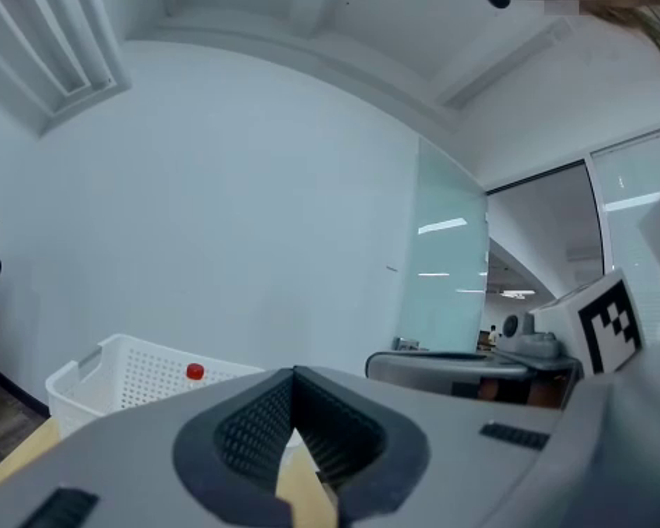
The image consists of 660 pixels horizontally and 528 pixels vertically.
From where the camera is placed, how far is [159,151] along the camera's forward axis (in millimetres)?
761

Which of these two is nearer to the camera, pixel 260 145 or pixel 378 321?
pixel 260 145

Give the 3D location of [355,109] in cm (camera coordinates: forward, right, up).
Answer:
(128.7, 20.8, 107.0)

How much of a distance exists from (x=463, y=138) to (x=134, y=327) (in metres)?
3.266

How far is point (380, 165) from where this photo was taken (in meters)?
1.308

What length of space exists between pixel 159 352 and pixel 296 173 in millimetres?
1005

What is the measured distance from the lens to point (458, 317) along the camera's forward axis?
4.723 feet

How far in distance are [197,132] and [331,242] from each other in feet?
3.048

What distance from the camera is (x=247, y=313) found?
2.955 ft

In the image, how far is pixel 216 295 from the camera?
0.847 m

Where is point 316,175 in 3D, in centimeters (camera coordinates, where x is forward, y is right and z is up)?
(110.6, -6.8, 48.9)

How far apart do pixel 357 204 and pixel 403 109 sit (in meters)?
1.455

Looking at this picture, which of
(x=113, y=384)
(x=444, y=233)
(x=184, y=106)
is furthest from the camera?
(x=444, y=233)

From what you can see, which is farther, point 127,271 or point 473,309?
point 473,309

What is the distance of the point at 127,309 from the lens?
66.4 centimetres

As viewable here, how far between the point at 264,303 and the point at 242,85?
1287 mm

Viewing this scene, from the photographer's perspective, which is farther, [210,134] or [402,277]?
[402,277]

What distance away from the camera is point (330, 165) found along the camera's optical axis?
45.27 inches

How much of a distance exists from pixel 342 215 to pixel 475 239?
1.200 metres

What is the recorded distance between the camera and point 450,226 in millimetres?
1478

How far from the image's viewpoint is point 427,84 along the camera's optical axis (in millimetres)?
1909

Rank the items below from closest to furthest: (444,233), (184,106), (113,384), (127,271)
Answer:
(113,384) → (127,271) → (184,106) → (444,233)

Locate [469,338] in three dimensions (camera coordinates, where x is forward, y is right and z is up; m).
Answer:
(1.484, 1.095, -0.569)
